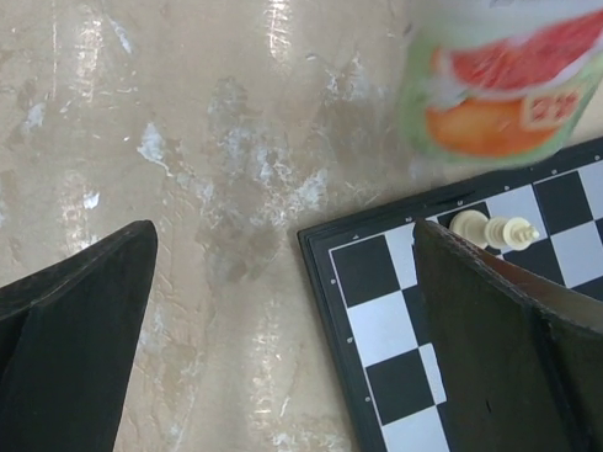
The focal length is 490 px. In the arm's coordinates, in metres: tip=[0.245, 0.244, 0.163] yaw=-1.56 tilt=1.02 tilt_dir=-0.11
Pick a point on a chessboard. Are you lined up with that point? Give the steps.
Chessboard: at (596, 202)
Spot straight below the gripper: (237, 233)
Offset right in the image ≈ 0.236 m
Offset up in the image ≈ 0.019 m
Image right, in the arm's axes = (cos(yaw), sin(yaw)) = (cos(-1.56), sin(-1.56)) = (0.011, -1.000)
Image up, in the arm's axes = (-sin(yaw), cos(yaw)) = (1.000, 0.011)
Move = offset right × image right + offset up × image up = 0.236 × (0.011, -1.000) + 0.019 × (1.000, 0.011) = (0.022, -0.236) m
Target = tip + move = (0.245, 0.244) + (0.022, -0.236) = (0.267, 0.008) m
Distance to move = √(0.022² + (-0.236)²) = 0.237 m
Lined up (within 0.02 m)? 0.237 ≥ 0.02, so no
